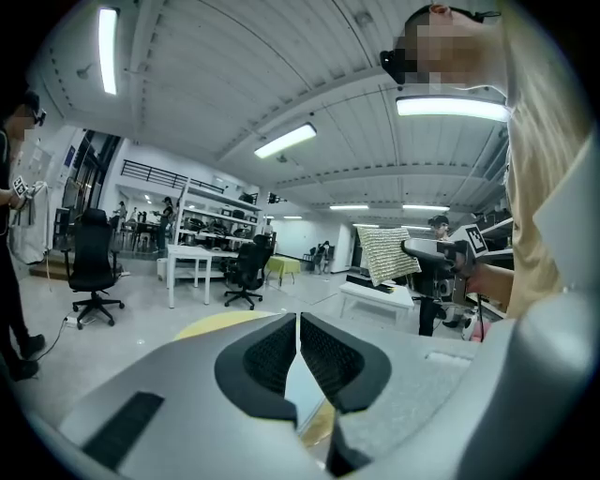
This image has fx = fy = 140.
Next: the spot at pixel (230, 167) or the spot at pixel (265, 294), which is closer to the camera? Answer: The spot at pixel (265, 294).
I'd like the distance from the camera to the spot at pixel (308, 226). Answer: 583 cm.
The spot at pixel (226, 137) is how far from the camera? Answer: 224 cm.
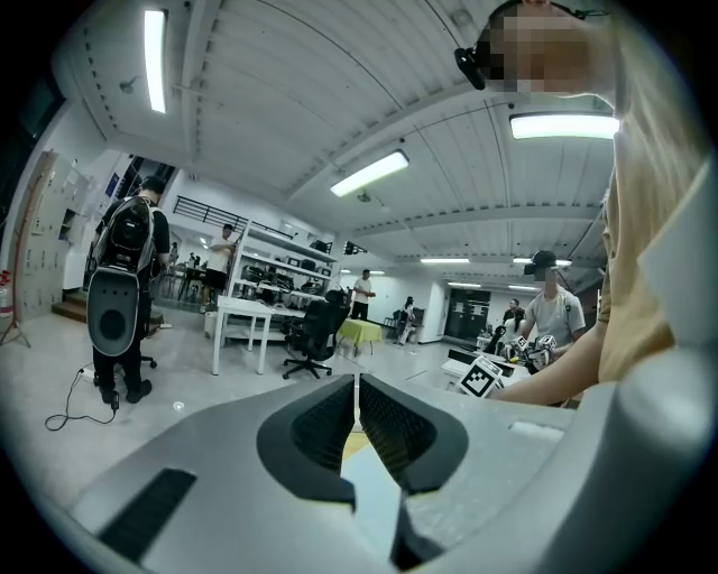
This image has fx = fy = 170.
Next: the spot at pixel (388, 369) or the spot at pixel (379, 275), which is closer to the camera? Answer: The spot at pixel (388, 369).
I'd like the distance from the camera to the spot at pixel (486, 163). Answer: 146 cm.
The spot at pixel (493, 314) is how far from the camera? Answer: 508 cm.
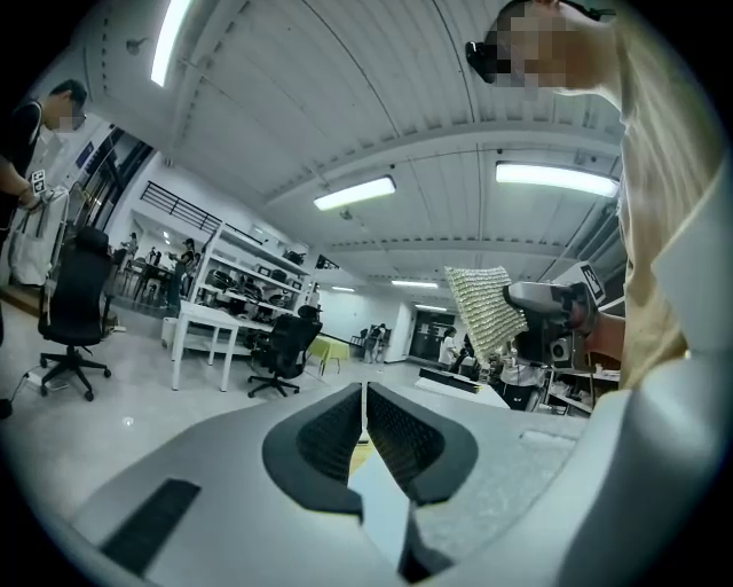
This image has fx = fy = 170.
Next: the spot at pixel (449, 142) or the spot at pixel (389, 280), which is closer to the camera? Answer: The spot at pixel (449, 142).
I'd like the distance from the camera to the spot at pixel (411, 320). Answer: 622 cm.
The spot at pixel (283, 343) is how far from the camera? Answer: 178 cm.
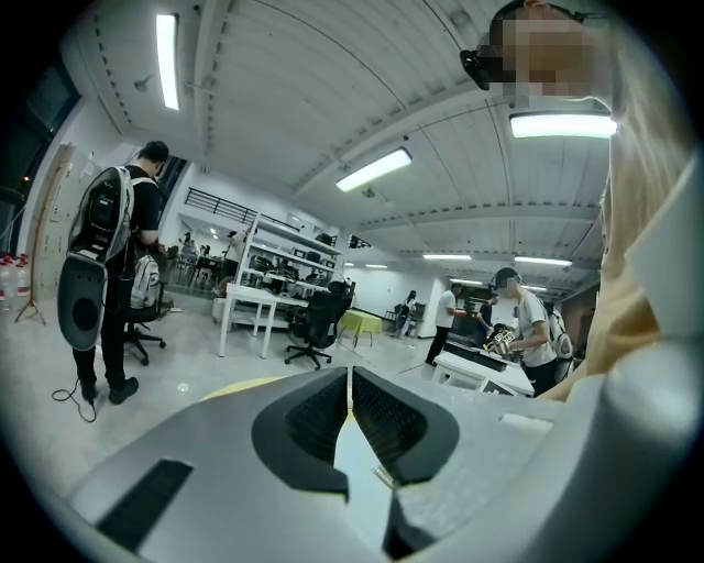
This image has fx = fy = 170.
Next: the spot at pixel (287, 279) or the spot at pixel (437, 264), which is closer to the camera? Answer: The spot at pixel (287, 279).
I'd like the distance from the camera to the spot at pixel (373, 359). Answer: 281 cm.
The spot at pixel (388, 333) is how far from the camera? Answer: 533 cm.
